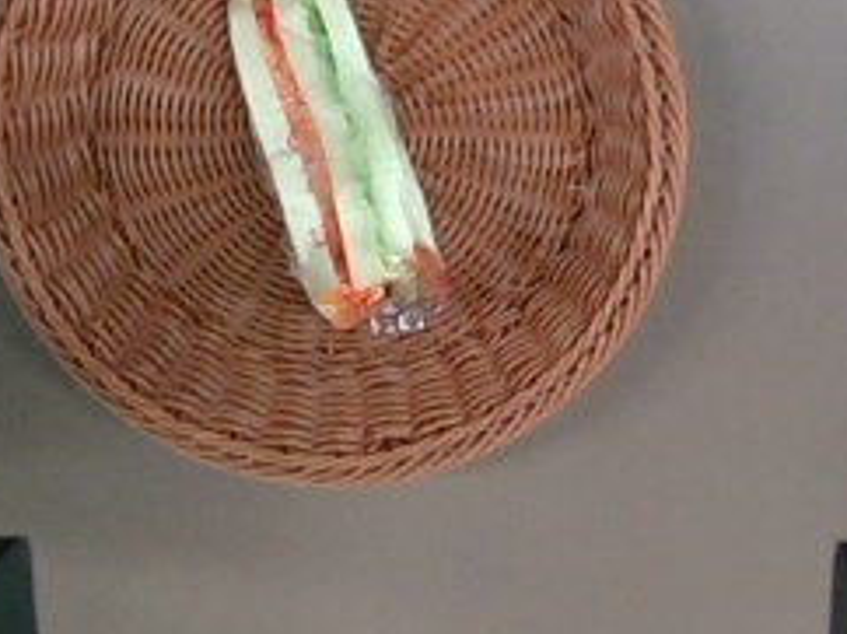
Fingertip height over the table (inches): 17.5
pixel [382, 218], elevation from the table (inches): 3.9
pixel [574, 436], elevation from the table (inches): 0.0
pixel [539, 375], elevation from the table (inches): 2.0
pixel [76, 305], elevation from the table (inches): 1.4
